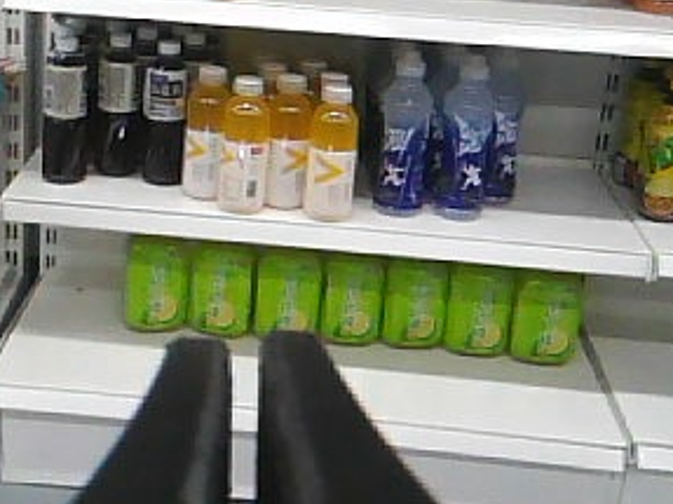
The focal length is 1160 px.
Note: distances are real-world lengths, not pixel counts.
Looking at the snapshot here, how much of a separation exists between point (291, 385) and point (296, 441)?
0.010 metres

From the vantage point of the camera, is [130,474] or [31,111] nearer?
[130,474]

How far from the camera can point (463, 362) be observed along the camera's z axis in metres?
1.793

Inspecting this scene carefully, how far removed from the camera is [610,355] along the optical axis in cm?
186.2

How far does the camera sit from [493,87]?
5.415ft

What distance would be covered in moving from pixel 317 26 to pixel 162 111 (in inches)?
10.85

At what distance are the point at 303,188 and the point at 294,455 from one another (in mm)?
1501

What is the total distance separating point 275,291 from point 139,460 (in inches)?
64.81

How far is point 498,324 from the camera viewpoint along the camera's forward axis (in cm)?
177.4

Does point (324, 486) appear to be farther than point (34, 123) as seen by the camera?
No

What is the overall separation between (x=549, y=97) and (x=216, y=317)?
623mm

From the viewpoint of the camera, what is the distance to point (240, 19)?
145.9 cm

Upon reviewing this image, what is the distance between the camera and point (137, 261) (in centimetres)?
172.6

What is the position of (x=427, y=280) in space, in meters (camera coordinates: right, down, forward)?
(0.131, 0.040, 1.735)

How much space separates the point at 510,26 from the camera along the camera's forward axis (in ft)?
4.836

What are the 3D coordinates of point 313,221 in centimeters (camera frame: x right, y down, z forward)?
(-3.4, -4.2, 159.3)

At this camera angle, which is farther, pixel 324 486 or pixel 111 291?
pixel 111 291

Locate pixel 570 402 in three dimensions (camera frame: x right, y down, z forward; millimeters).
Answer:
(329, 210, 1727)

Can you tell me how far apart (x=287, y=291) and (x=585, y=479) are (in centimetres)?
48.0

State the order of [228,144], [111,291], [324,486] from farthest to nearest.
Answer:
[111,291] → [228,144] → [324,486]

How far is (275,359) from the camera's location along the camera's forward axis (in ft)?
0.375

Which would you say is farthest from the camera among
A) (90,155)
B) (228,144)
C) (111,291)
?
(111,291)

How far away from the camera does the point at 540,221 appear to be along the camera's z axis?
65.83 inches
